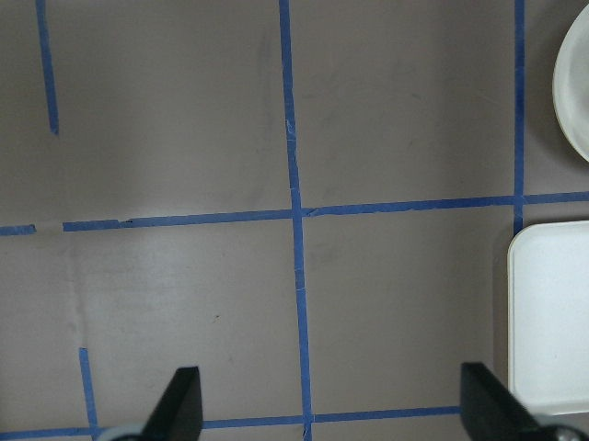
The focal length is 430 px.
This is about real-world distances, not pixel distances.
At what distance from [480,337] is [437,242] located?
0.122 meters

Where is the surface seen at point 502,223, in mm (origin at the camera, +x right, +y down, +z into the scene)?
(222, 3, 460)

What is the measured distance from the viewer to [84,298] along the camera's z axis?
1.536ft

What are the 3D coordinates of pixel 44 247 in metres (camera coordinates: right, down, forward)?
(-0.271, 0.029, 0.459)

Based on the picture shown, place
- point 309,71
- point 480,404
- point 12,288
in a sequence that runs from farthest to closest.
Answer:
point 12,288 → point 309,71 → point 480,404

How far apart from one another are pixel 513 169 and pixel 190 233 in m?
0.349

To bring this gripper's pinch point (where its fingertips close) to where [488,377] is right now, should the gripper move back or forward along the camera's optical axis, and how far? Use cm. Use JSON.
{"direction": "back", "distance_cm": 2.8}

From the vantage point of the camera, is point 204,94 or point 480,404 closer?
point 480,404

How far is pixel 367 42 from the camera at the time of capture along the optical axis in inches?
16.98

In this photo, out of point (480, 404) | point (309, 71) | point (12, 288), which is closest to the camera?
point (480, 404)

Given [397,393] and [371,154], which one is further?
[397,393]

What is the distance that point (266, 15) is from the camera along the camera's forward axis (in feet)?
1.400

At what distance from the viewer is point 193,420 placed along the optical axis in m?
0.137

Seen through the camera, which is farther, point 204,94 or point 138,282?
point 138,282

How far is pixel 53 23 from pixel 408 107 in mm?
367

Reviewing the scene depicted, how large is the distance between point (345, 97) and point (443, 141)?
0.112 meters

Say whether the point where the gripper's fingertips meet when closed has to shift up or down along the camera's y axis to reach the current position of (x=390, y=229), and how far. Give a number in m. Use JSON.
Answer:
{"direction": "up", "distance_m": 0.048}

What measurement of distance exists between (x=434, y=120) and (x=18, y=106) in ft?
1.407

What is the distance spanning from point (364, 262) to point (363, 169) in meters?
0.100

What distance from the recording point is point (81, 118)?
1.444ft

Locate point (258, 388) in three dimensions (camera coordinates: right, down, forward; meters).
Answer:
(-0.043, 0.190, 0.485)

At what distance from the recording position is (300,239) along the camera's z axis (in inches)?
18.13

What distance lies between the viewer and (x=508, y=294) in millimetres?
470

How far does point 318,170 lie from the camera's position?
0.450m

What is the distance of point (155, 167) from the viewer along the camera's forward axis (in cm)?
44.8

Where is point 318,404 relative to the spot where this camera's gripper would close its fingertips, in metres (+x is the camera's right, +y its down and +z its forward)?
(0.014, 0.153, 0.328)

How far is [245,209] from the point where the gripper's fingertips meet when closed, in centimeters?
31.1
